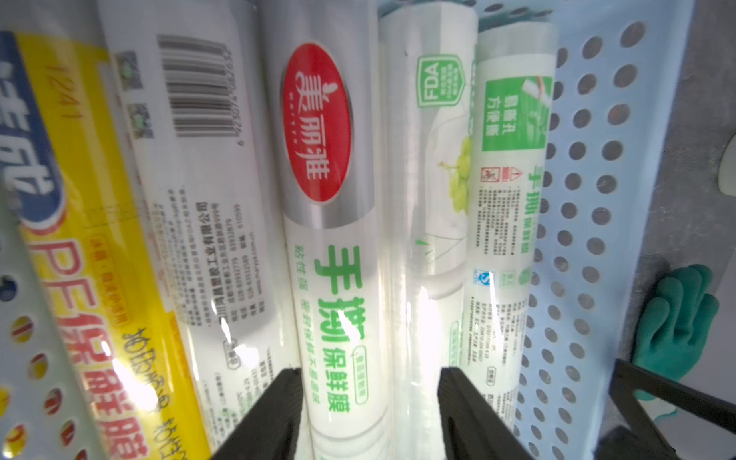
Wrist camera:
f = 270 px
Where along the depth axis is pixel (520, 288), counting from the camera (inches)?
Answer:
6.0 in
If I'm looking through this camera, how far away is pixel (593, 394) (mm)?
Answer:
149 mm
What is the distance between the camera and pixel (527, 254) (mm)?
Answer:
149 mm
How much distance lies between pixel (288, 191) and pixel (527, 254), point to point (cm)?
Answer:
13.0 cm
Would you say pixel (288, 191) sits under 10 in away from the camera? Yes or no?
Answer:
yes
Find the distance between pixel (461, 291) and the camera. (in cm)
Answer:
14.3 cm
